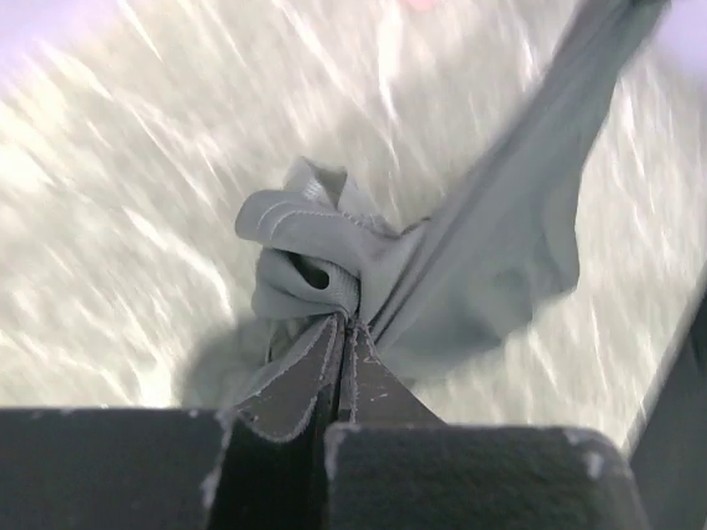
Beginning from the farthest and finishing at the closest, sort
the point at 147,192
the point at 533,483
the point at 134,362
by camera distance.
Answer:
the point at 147,192 > the point at 134,362 > the point at 533,483

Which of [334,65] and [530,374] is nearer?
[530,374]

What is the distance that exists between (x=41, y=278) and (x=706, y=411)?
70.1 cm

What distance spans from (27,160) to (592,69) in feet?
1.58

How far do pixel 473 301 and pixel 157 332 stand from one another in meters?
0.29

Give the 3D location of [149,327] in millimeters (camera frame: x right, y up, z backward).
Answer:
(-179, -55, -429)

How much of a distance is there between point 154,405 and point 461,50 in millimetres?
521

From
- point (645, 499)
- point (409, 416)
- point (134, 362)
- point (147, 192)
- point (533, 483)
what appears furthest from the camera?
point (645, 499)

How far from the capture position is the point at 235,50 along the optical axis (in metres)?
0.52

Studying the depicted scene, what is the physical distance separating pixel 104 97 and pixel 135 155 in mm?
67

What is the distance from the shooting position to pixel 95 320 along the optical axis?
1.381ft

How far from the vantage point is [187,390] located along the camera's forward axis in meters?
0.42

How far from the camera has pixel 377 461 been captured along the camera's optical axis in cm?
3.2

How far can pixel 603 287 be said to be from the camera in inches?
21.72

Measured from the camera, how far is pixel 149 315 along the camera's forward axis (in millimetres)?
432

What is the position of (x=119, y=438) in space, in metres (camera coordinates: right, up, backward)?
(-0.016, -0.012, -0.033)

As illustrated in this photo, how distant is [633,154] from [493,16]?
254 mm

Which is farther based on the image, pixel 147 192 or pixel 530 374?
pixel 530 374

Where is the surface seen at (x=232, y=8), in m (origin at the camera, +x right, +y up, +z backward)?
(-0.132, 0.281, -0.534)

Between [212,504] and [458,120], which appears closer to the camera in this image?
[212,504]

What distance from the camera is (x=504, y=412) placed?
48.4 centimetres

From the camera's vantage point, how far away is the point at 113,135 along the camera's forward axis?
0.47m

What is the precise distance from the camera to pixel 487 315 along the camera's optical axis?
1.552ft
